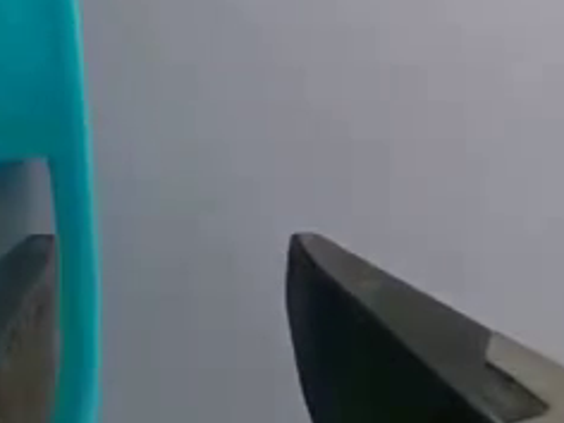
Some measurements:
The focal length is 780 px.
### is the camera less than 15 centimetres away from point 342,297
Yes.

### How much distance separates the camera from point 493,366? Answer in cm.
Looking through the camera, point 493,366 is about 7.6 centimetres away.

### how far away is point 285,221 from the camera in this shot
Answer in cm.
The distance between the lens and point 285,221 is 17.7 centimetres.

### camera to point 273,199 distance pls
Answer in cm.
As far as I can tell, point 273,199 is 17.7 centimetres from the camera.

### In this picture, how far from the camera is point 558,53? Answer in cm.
Point 558,53 is at a depth of 21.8 centimetres.

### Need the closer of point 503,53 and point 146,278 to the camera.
Between point 503,53 and point 146,278, the one more in the foreground is point 146,278.

